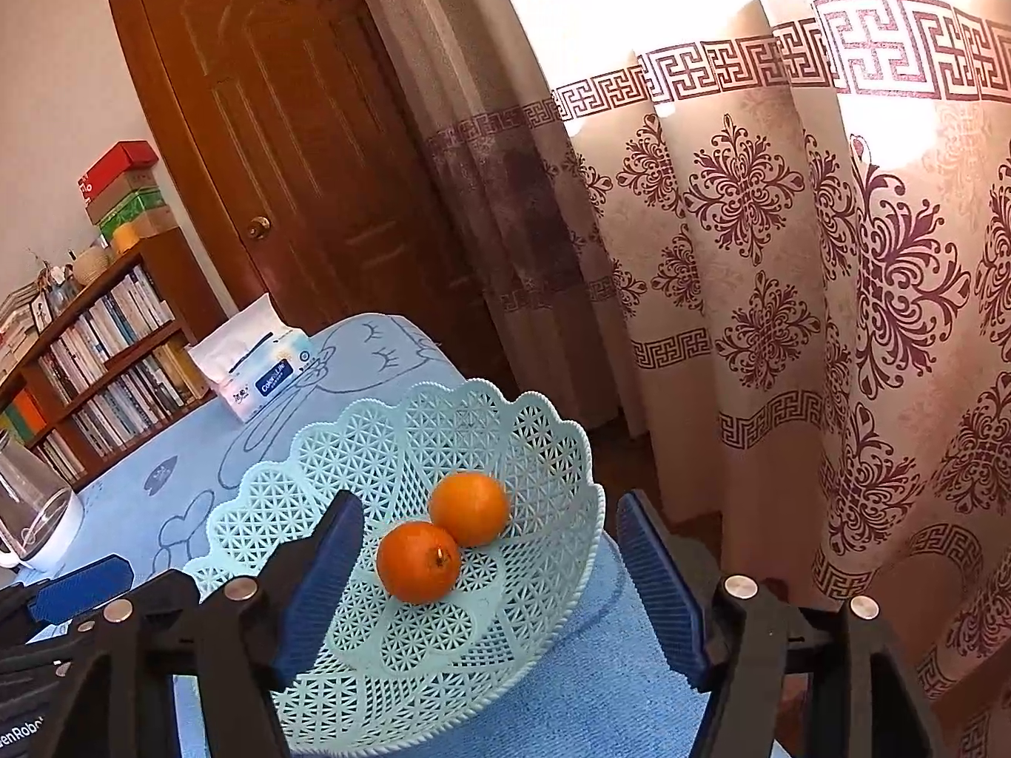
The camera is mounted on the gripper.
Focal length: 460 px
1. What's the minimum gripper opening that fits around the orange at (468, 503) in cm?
~3.8 cm
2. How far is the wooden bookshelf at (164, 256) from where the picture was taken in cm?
~106.9 cm
